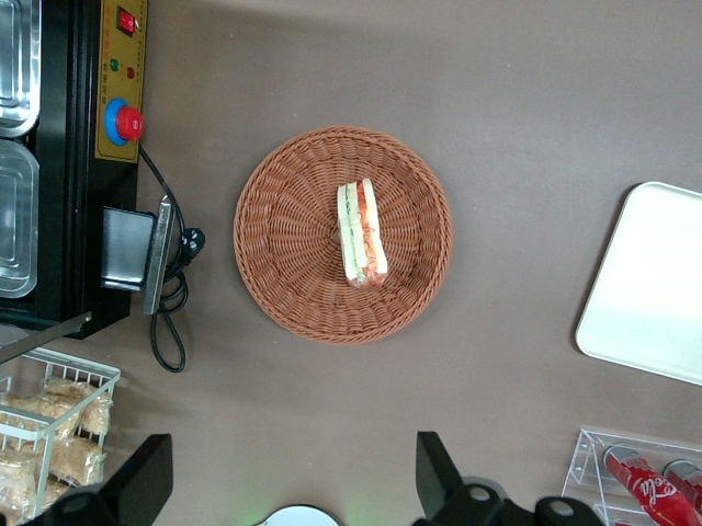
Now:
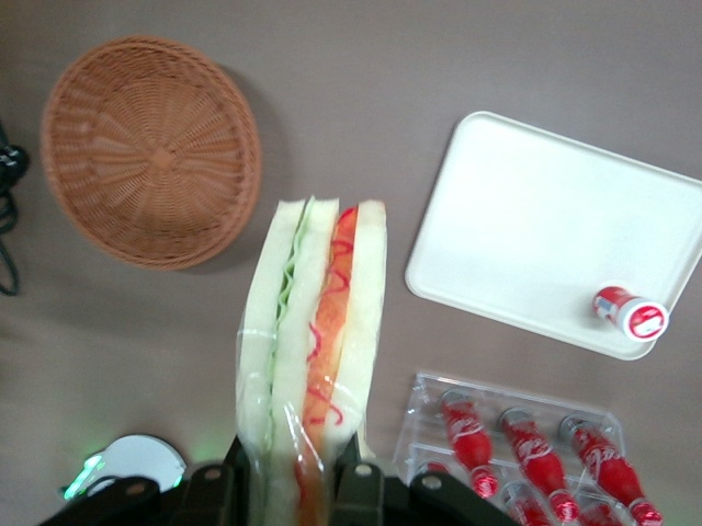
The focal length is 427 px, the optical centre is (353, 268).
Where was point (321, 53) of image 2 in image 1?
[497, 131]
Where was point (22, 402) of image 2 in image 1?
[179, 477]
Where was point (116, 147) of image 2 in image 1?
[296, 226]
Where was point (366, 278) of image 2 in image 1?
out of view
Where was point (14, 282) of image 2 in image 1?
[181, 358]
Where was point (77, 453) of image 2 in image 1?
[231, 525]
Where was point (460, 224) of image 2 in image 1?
[627, 285]
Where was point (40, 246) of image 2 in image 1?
[207, 322]
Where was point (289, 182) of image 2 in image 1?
[462, 252]
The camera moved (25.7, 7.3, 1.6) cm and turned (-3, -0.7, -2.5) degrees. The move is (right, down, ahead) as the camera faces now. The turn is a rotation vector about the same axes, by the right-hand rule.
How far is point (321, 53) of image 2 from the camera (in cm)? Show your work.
Same point in image 1: (497, 131)
Lens distortion: small
With the camera's turn undone = (497, 131) rotated by (3, 0.7, 2.5) degrees = (512, 112)
Shift in x = 512 - 321 = 191 px
Pixels from centre = 512 - 353 = 159 px
Depth = (focal length × move right - pixels from centre × move ahead) / shift = (427 × 25.7 - 159 × 1.6) / 191 = (10973.9 - 254.4) / 191 = 10719.5 / 191 = 56.1 cm
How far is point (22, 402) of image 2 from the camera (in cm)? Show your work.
Same point in image 1: (179, 477)
Lens distortion: small
With the camera's turn undone = (179, 477) rotated by (3, 0.7, 2.5) degrees = (181, 442)
Shift in x = 181 - 22 = 159 px
Pixels from centre = 181 - 353 = -172 px
Depth = (focal length × move right - pixels from centre × move ahead) / shift = (427 × 25.7 - (-172) × 1.6) / 159 = (10973.9 - (-275.2)) / 159 = 11249.1 / 159 = 70.7 cm
